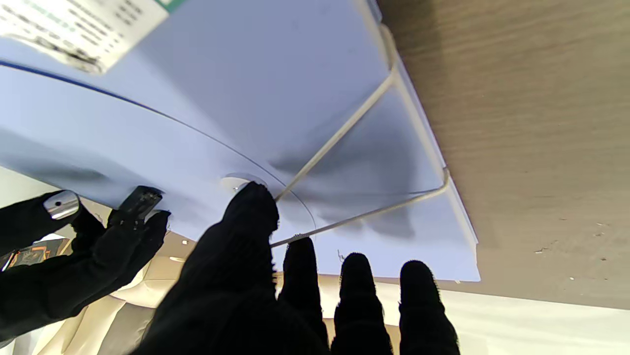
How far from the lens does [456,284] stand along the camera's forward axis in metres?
0.352

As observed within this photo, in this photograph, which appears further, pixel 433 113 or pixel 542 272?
pixel 542 272

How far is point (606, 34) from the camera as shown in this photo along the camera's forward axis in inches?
2.65

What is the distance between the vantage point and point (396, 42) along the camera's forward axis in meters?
0.081

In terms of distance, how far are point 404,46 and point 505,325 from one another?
419 millimetres

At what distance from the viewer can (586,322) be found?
31.6 centimetres

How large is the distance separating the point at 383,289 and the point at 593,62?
0.421 m

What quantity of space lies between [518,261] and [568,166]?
157mm

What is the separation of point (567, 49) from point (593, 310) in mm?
418

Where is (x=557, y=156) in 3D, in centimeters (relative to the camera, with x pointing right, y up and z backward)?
(10.6, 1.1, -11.1)

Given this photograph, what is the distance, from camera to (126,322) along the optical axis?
0.717 meters

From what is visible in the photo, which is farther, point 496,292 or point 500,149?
point 496,292

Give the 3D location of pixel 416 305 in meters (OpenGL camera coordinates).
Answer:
(0.045, -0.050, -0.108)

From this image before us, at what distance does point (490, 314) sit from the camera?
0.360 m

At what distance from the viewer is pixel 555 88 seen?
84 mm

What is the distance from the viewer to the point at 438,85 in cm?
9.2

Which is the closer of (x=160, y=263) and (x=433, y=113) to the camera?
(x=433, y=113)
